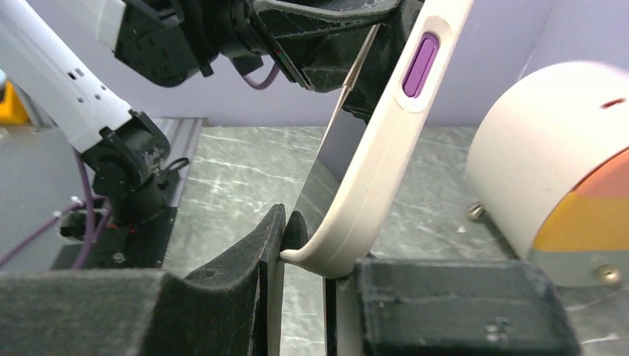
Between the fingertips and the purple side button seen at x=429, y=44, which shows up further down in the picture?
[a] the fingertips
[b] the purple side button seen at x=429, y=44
[a] the fingertips
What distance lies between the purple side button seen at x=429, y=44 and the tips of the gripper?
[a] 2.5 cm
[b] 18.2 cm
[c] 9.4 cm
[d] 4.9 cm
[c] 9.4 cm
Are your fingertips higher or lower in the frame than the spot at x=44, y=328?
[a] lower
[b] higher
[b] higher
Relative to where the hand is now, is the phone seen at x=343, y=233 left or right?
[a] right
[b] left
[a] right
